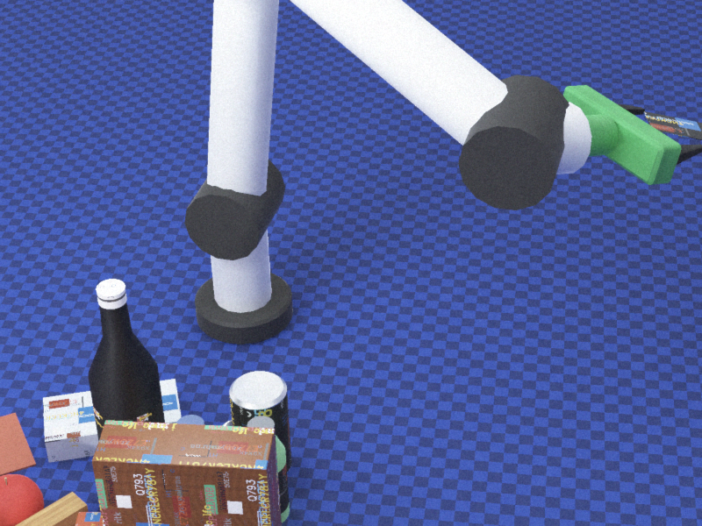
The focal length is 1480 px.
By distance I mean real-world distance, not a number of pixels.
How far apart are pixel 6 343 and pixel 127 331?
0.45 meters

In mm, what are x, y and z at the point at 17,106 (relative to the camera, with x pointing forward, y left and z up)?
(2470, 557, 261)

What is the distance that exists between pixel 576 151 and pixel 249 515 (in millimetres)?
498

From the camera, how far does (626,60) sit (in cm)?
255.0

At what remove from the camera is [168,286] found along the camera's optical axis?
2054mm

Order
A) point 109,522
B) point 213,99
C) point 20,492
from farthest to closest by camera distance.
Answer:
1. point 213,99
2. point 20,492
3. point 109,522

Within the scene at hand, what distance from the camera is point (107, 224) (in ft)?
7.15

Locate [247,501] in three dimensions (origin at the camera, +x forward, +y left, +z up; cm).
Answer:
(145.2, 10.2, -23.4)

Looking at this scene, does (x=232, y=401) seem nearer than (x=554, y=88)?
No

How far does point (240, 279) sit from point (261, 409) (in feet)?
0.95

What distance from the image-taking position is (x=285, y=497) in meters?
1.67

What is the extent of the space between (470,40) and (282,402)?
113.2 centimetres

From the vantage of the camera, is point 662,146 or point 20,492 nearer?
point 662,146

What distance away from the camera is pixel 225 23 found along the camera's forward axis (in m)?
1.70

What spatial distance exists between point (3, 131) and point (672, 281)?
1.10 m

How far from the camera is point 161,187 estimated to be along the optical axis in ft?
7.41

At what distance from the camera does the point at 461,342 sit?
1.94 m

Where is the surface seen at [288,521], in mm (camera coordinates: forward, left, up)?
(1686, 71, -294)

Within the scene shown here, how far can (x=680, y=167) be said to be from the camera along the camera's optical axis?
227.0cm

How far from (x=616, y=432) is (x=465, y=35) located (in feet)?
3.45

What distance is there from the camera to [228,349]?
1.94m

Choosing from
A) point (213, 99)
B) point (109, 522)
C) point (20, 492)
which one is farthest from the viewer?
point (213, 99)
